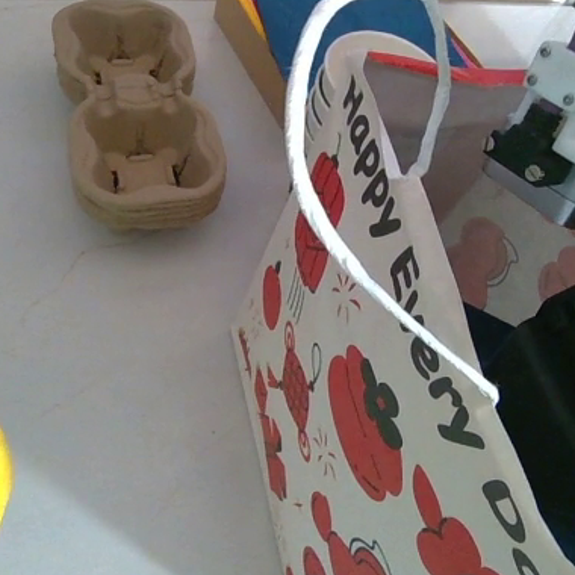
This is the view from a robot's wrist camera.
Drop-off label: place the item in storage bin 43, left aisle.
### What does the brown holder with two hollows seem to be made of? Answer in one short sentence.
It seems to be made of moulded paper pulp.

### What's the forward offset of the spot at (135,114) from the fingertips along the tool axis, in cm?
About 36.0 centimeters.

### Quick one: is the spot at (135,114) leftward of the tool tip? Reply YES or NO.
YES.

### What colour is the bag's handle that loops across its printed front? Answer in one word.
White

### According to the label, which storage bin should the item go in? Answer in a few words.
Storage bin 43

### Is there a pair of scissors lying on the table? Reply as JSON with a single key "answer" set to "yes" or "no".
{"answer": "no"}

